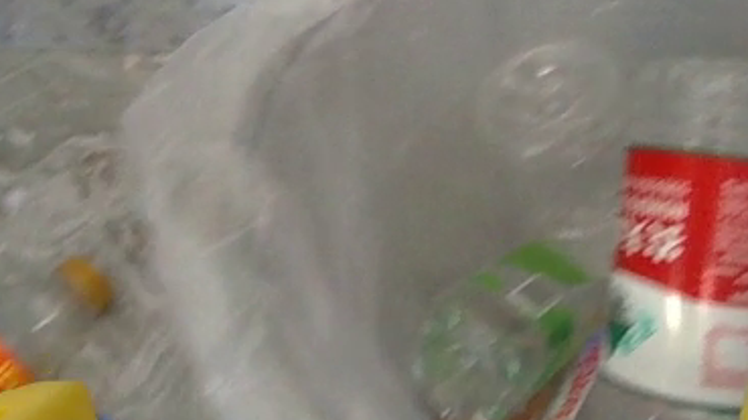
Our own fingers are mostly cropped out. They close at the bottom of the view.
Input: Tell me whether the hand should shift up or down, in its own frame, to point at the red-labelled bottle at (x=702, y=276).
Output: down
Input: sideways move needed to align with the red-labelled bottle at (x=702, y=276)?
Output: 10.4 centimetres right
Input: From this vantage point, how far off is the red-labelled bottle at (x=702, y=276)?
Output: 28.1 centimetres
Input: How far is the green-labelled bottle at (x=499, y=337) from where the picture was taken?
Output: 34.7 centimetres
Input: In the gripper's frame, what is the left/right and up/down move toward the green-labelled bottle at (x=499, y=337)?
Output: 3.9 centimetres right, then 16.5 centimetres down
